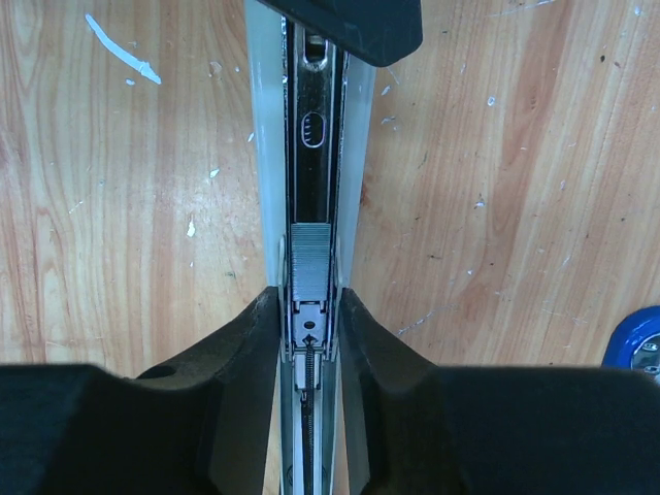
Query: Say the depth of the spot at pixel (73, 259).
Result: 0.174 m
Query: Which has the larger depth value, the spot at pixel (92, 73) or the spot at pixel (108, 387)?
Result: The spot at pixel (92, 73)
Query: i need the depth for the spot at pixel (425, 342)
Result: 0.182 m
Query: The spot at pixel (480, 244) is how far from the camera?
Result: 0.168 m
